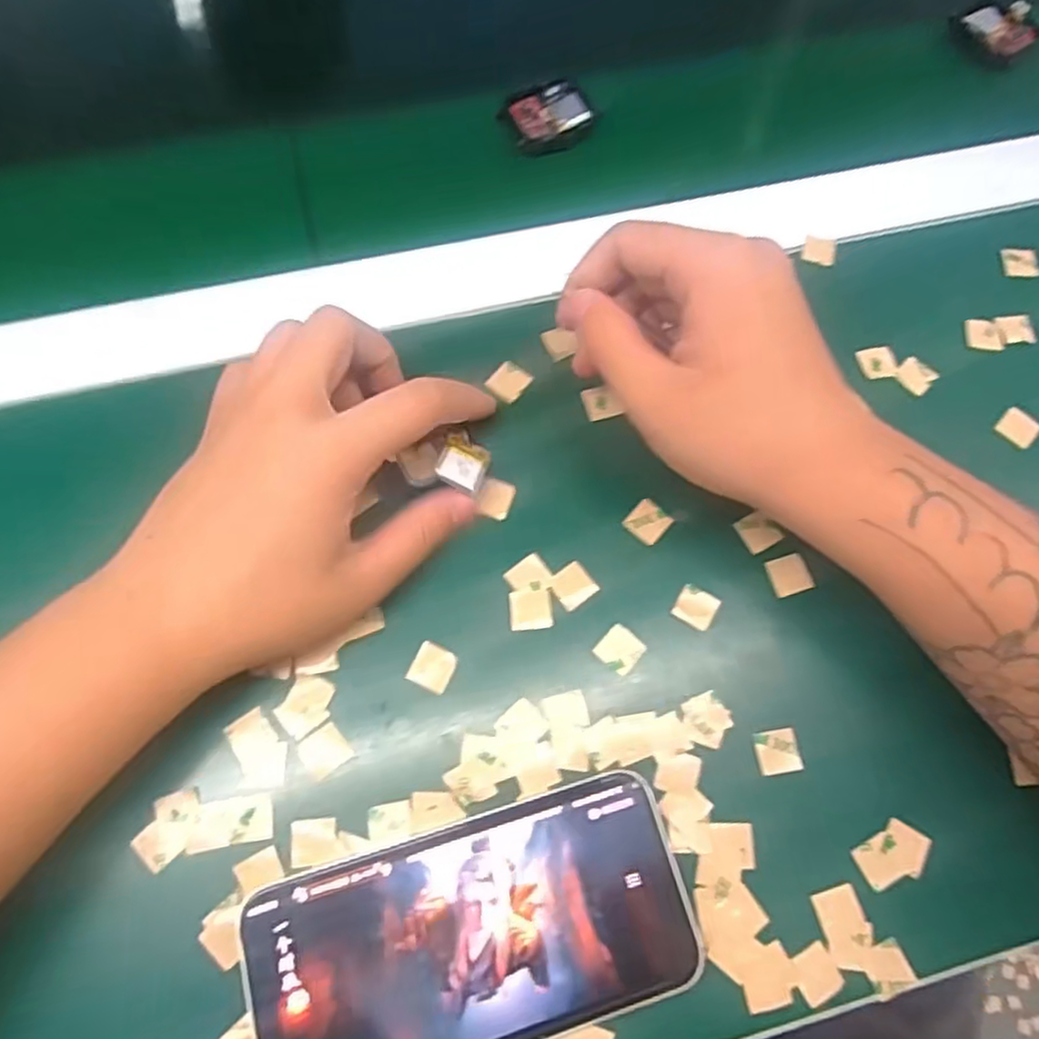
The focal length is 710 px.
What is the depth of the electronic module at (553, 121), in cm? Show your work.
Edges: (514, 137), (584, 95)
Real size ≈ 4.2 cm
Size in pixels = √((584 - 514)² + (137 - 95)²) = 82 px
Depth = focal length × real size / size in pixels = 710 × 4.2 / 82 = 36.4 cm
